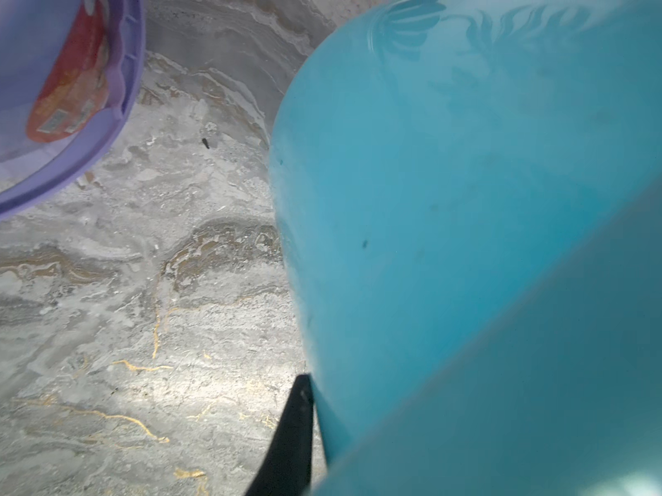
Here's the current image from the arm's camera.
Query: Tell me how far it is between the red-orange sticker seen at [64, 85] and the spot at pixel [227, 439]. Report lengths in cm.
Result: That's roughly 28.8 centimetres.
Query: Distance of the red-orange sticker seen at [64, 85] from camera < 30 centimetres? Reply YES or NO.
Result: YES
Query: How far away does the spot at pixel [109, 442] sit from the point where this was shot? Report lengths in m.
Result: Around 0.231 metres.
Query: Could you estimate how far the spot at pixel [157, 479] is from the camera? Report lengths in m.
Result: That's 0.250 metres.
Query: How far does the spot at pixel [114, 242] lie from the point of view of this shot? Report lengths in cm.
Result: 21.8 centimetres, roughly.
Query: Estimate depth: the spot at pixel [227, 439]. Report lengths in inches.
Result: Somewhere near 10.9 inches.
